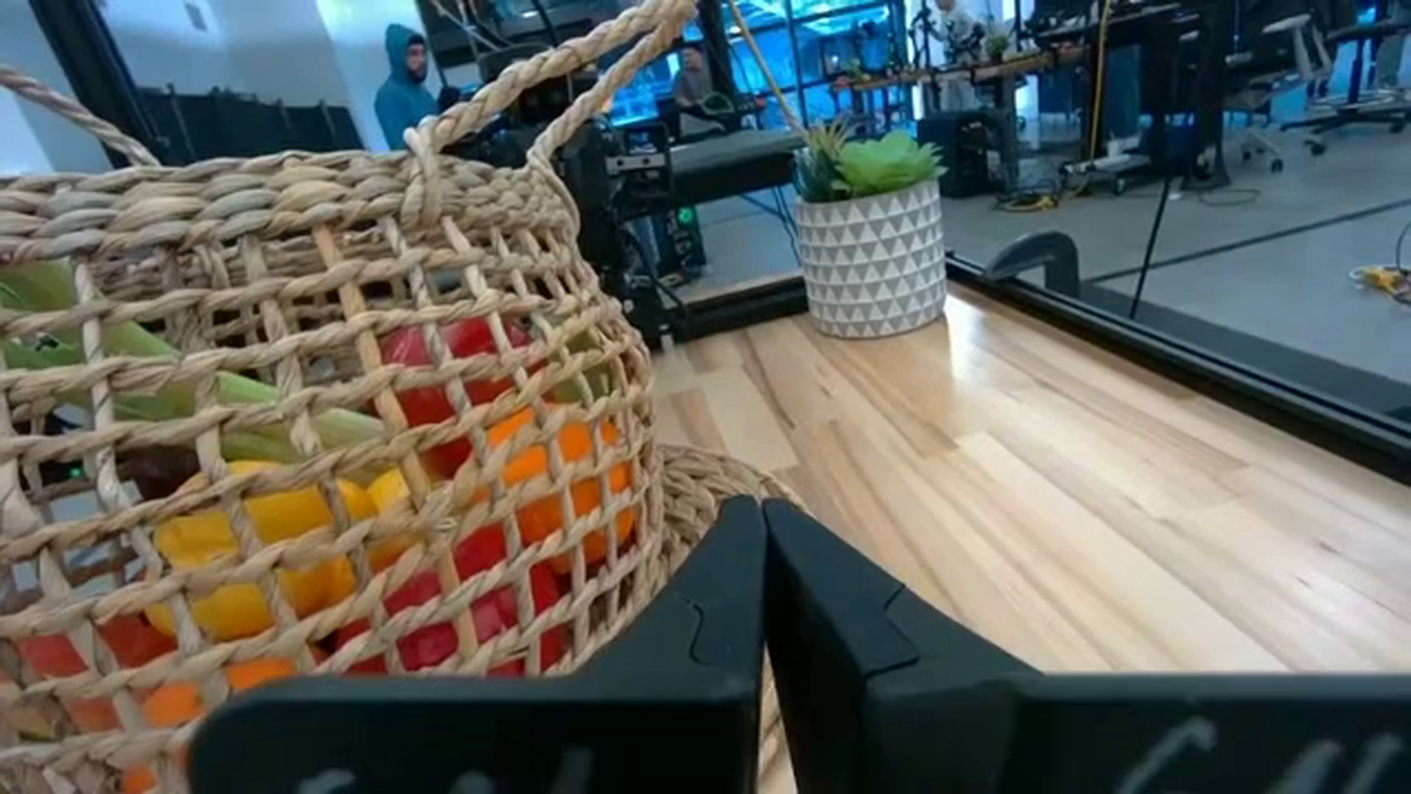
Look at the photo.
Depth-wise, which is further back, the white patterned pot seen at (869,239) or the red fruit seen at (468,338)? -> the white patterned pot
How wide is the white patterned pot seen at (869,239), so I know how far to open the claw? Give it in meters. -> ~0.123 meters
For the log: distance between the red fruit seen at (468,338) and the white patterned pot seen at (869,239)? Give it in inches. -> ~17.4 inches
